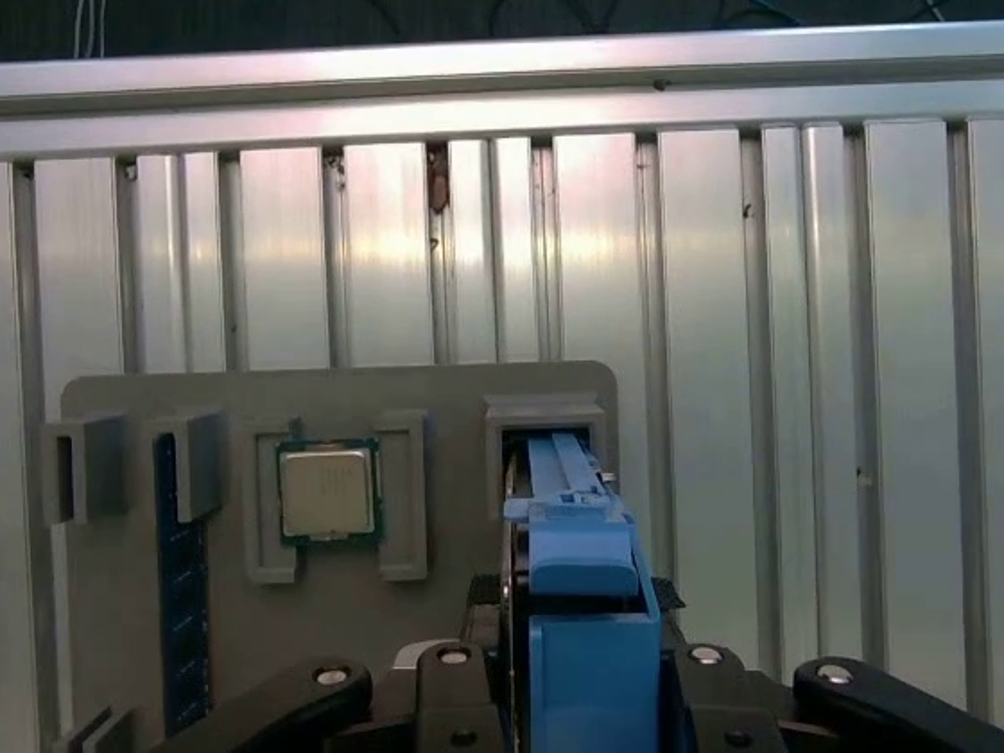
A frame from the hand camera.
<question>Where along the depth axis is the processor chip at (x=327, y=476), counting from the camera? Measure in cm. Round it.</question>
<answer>around 25 cm</answer>
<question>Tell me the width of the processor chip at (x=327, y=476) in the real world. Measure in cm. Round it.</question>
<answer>around 3 cm</answer>
